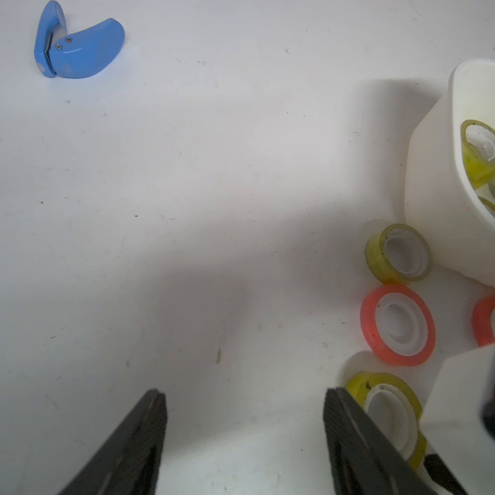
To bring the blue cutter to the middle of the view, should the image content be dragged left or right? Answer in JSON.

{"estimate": "right"}

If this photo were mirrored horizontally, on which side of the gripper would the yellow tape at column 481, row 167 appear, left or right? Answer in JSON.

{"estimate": "left"}

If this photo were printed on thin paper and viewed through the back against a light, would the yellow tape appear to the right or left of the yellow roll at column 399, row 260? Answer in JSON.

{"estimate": "left"}

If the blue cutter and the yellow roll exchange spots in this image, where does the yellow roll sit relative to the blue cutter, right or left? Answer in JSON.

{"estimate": "left"}

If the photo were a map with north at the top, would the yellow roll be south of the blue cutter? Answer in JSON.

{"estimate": "yes"}

